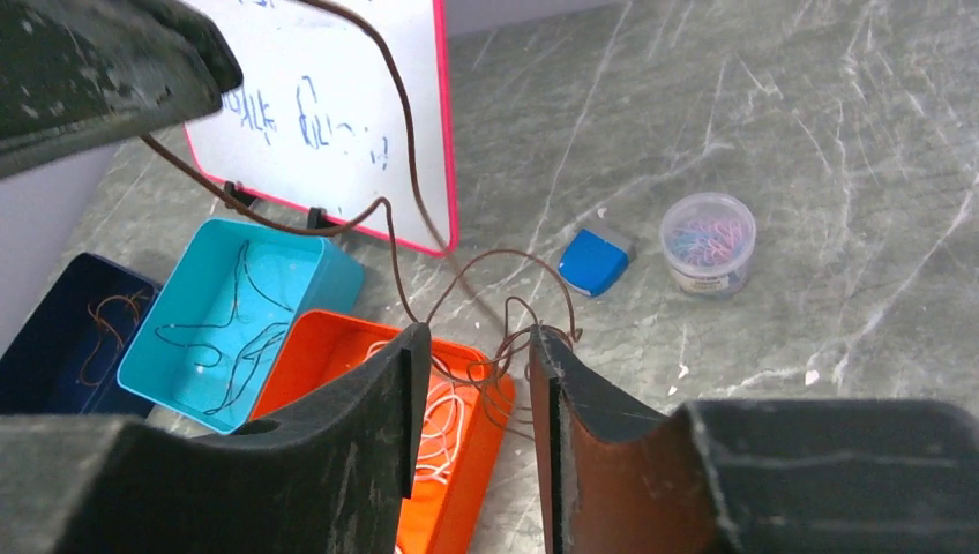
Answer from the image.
Operator: Which side of the image, left or right, is farther from the orange tray at (331, 339)?
Robot: right
Operator: Compared with panning right, does panning the camera left carry less or more chance of the dark blue tray at (52, 346) blocking the middle of the view?
Robot: more
